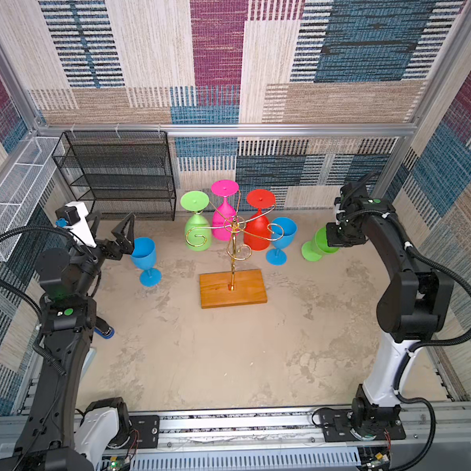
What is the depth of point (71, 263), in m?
0.52
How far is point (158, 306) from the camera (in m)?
0.97
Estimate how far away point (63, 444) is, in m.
0.40
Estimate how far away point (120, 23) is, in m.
0.74
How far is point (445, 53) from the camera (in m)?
0.81
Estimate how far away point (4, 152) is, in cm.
82.7
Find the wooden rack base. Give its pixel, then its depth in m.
(226, 288), 0.989 m
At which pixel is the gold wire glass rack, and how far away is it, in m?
(236, 253), 0.794 m
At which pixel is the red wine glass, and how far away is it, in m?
(257, 230), 0.840 m
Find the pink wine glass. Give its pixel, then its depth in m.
(225, 221), 0.768 m
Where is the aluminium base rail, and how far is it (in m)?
(244, 442), 0.740 m
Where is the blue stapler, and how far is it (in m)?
(102, 328), 0.875 m
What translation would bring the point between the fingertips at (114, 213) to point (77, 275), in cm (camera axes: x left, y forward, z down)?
2.4, -13.4, 12.5
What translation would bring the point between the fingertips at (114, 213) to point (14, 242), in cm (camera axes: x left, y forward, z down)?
24.4, 2.5, 6.5
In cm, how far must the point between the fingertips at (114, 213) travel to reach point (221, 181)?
31.0
